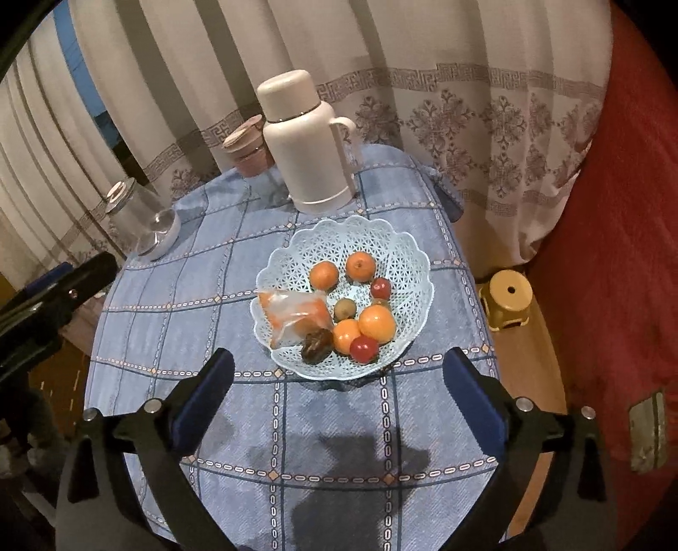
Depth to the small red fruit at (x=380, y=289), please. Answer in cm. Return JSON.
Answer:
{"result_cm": 31.6}
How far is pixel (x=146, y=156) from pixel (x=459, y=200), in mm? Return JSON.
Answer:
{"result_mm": 822}
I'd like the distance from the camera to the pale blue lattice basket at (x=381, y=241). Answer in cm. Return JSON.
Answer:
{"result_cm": 34.4}
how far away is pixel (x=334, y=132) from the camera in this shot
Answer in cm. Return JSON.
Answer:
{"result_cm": 36.0}
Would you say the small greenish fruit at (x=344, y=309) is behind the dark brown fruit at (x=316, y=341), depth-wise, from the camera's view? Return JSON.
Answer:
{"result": true}
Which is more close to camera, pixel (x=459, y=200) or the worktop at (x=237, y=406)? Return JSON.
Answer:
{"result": "worktop at (x=237, y=406)"}
